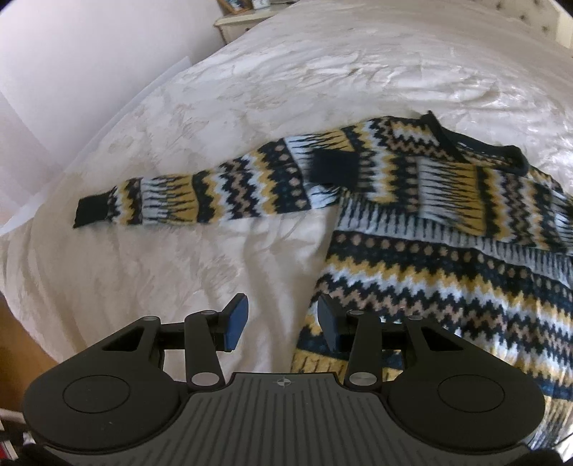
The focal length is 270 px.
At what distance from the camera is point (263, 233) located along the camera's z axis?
0.317m

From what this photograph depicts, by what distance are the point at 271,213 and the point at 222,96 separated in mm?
325

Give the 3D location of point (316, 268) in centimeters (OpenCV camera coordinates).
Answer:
(3.5, 3.1, 28.3)

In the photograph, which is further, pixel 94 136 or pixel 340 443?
pixel 94 136

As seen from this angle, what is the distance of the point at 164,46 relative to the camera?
1037 millimetres

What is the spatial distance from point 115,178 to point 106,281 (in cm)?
20.5

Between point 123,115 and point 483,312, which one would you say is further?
point 123,115

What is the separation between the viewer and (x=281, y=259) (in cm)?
29.6

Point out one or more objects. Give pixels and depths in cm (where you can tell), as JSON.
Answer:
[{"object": "white bedspread", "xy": [178, 272], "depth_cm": 29.7}, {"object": "white wall", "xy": [72, 72]}, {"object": "knitted sweater", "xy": [447, 286], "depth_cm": 23.4}, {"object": "pale nightstand", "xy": [243, 14], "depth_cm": 117.8}]

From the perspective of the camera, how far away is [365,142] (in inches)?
13.92

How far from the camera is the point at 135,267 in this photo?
0.982 feet

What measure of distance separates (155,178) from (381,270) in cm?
32.1

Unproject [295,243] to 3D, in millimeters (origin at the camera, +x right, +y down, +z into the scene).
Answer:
(14, 5, 303)

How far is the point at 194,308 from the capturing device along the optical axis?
273 millimetres

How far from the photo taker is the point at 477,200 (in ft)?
0.887

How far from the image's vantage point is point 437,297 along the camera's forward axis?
0.766 feet

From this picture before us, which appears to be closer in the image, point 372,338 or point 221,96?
point 372,338

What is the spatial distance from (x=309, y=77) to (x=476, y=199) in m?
0.396
